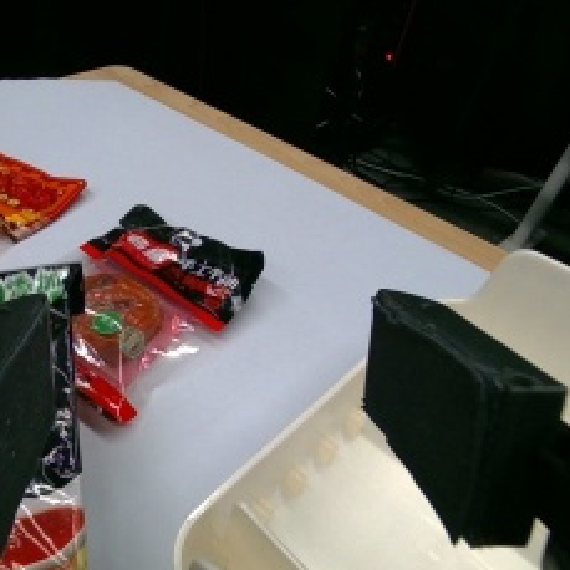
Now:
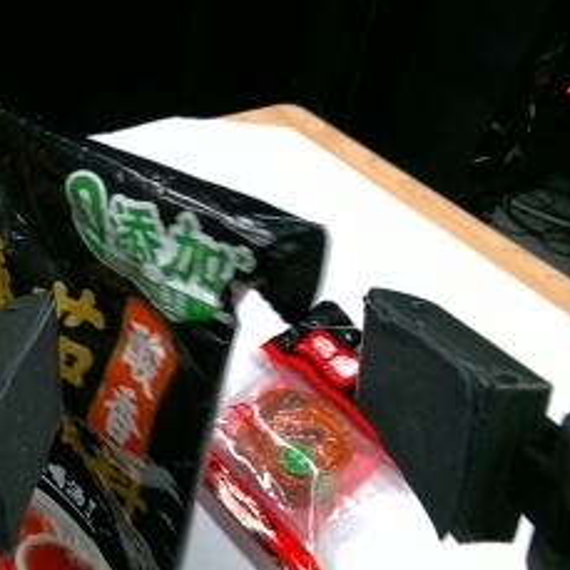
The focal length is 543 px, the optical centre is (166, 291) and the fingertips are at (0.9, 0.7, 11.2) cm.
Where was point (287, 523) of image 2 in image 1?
[100, 374]
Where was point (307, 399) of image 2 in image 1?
[117, 278]
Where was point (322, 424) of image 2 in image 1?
[131, 295]
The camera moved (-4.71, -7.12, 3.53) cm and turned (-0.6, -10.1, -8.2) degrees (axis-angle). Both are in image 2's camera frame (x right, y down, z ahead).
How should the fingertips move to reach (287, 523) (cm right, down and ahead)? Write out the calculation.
Same point in image 1: (100, 374)
Lens distortion: small
With the camera's turn undone = (100, 374) rotated by (0.6, 10.1, 8.2) degrees = (185, 364)
Shift in y = 364 - 523 = -159 px
Pixels from centre = 364 - 291 = 73 px
Depth = (focal length * move down - pixels from centre * move ahead) / shift = (543 * (-7.12) - 73 * 3.53) / (-159) = (-3866.16 - 257.69) / (-159) = -4123.85 / (-159) = 25.9 cm
Right of the camera = (x - centre x) * depth / focal length = (287 - 166) * 25.9 / 543 = 5.8 cm
Down from the camera = (y - centre y) * depth / focal length = (523 - 291) * 25.9 / 543 = 11.1 cm
Offset = (right, down, depth) - fingertips = (5.8, 11.1, 25.9) - (0.9, 0.7, 11.2) = (4.9, 10.4, 14.7) cm
Is that point where the fingertips would close? no
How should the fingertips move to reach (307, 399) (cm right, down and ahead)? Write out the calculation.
Same point in image 1: (117, 278)
Lens distortion: small
With the camera's turn undone = (117, 278) rotated by (0.6, 10.1, 8.2) degrees = (215, 272)
Shift in y = 272 - 399 = -127 px
Pixels from centre = 272 - 291 = -19 px
Depth = (focal length * move down - pixels from centre * move ahead) / shift = (543 * (-7.12) - (-19) * 3.53) / (-127) = (-3866.16 - (-67.07)) / (-127) = -3799.09 / (-127) = 29.9 cm
Right of the camera = (x - centre x) * depth / focal length = (307 - 166) * 29.9 / 543 = 7.8 cm
Down from the camera = (y - centre y) * depth / focal length = (399 - 291) * 29.9 / 543 = 5.9 cm
Offset = (right, down, depth) - fingertips = (7.8, 5.9, 29.9) - (0.9, 0.7, 11.2) = (6.9, 5.2, 18.7) cm
Is that point where the fingertips would close? no
